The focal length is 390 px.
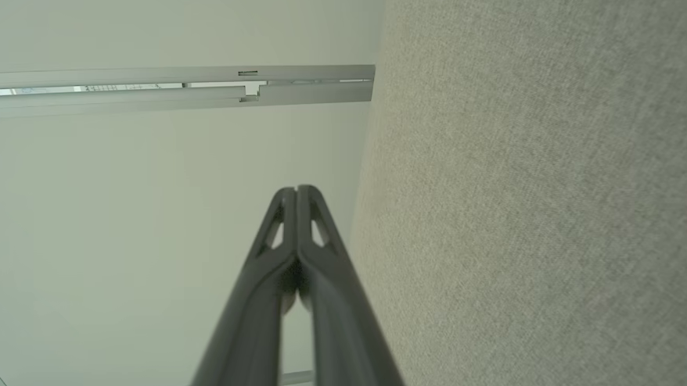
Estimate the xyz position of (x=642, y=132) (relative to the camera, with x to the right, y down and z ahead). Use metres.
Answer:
(0.106, -0.022, 0.150)

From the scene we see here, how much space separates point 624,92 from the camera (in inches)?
6.08

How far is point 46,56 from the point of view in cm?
50.6

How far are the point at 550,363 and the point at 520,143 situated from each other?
4.21 inches

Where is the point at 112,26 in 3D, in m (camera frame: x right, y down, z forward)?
(-0.343, -0.249, 0.509)

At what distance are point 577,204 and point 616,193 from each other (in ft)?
0.058

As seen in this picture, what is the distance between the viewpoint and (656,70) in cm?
14.3

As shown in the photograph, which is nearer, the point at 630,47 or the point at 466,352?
the point at 630,47

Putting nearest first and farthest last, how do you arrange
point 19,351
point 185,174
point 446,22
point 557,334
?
1. point 557,334
2. point 446,22
3. point 185,174
4. point 19,351

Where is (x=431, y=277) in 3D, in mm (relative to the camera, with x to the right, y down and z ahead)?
(64, 63, 304)

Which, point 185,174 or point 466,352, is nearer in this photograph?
point 466,352

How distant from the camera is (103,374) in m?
0.952

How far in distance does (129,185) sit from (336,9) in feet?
1.573

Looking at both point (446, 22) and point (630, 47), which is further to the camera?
point (446, 22)

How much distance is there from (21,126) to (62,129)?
68 millimetres

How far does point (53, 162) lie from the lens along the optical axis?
601mm

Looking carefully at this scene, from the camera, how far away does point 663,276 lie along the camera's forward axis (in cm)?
15.0

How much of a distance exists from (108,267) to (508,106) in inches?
32.56

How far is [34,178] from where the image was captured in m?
0.608

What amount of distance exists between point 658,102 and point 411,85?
0.188 meters

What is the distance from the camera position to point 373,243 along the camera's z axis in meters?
0.425

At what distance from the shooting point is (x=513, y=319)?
0.733 ft

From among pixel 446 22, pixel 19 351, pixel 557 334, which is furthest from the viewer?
pixel 19 351
